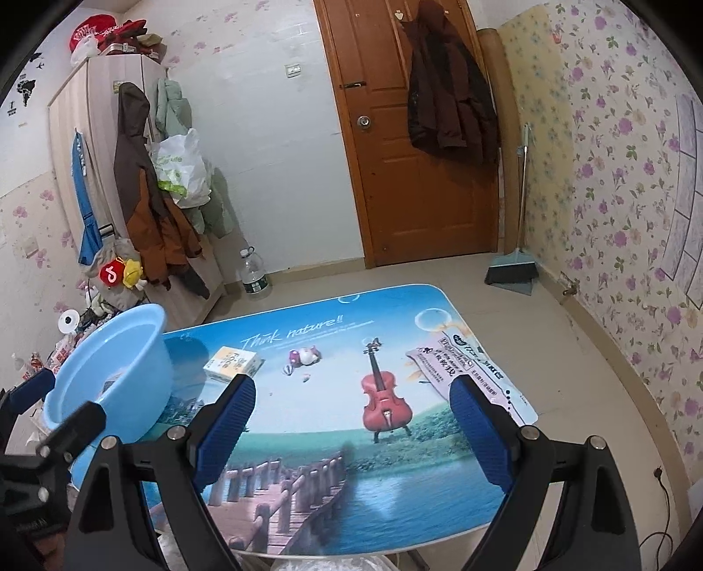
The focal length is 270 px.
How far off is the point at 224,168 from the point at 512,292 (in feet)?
5.882

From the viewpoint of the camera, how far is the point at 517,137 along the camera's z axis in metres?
1.065

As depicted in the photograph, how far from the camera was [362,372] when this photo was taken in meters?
0.290

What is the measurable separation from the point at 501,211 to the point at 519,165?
1.304 feet

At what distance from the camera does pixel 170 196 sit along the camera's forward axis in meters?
0.927

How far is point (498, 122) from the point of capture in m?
1.070

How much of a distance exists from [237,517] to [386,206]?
5.148 ft

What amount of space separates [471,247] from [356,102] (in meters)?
1.157

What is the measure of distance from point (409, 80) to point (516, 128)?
0.637 meters

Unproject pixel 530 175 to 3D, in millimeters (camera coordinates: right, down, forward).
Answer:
(983, -697, 1124)

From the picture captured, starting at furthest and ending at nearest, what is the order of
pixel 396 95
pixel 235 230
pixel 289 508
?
pixel 235 230
pixel 396 95
pixel 289 508

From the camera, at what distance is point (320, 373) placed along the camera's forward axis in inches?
11.81

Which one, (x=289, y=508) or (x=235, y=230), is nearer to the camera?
(x=289, y=508)

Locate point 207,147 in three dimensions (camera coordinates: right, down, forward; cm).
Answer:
(-88.3, -93.1, 126.1)

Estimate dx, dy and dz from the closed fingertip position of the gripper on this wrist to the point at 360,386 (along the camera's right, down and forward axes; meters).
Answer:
(0.007, 0.054, 0.145)

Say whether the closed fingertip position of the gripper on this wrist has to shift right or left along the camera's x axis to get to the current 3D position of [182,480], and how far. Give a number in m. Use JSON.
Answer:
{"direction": "left", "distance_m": 0.044}

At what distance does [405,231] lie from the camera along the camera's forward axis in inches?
62.59

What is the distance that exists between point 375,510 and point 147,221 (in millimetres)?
1211

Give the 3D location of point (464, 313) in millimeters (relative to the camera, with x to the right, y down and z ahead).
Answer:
(531, 61, 1204)

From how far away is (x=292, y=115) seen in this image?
1203mm

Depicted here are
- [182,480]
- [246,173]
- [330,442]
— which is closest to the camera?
[182,480]

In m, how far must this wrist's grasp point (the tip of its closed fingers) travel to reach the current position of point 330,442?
0.131

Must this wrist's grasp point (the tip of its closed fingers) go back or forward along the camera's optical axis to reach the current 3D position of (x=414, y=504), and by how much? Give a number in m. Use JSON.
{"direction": "forward", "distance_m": 0.028}

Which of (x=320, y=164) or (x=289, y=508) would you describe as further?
(x=320, y=164)

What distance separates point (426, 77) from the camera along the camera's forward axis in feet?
3.084

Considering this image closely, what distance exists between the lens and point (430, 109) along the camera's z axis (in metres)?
1.022

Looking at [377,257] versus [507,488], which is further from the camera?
[377,257]
